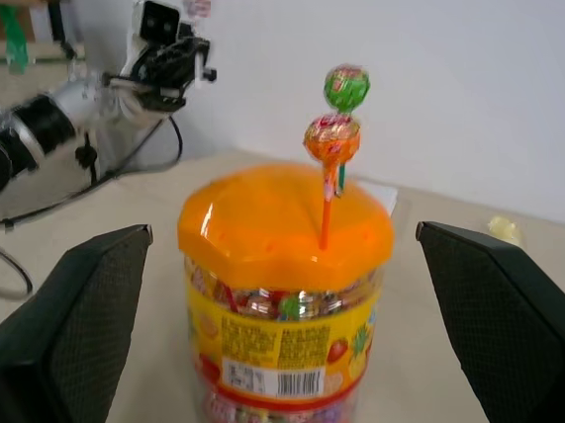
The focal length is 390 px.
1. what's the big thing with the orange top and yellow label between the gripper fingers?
It's a clear jar of wrapped candy with an orange lid.
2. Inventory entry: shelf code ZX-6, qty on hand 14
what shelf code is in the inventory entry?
The shelf code is ZX-6.
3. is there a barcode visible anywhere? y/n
Yes, on the yellow label.
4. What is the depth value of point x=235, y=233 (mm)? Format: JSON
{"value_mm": 189}
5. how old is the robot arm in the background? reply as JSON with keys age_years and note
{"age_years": null, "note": "can't tell the arm's age from a photo"}
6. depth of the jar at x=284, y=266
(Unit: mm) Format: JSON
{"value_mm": 176}
